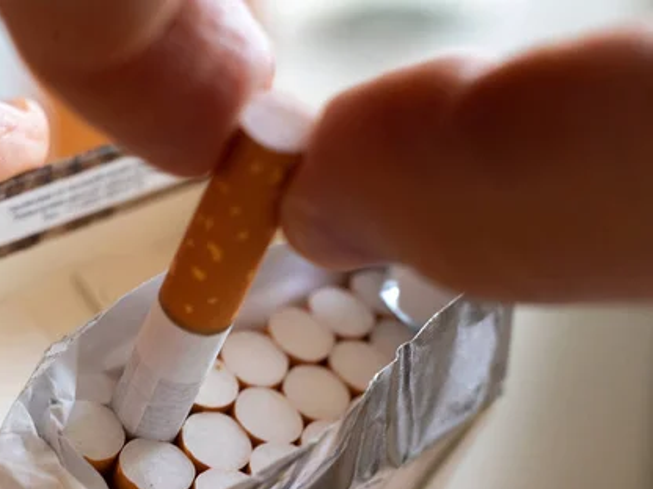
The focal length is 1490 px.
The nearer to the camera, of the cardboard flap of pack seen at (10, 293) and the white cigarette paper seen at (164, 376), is the white cigarette paper.
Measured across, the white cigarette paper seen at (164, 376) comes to 0.7 cm.
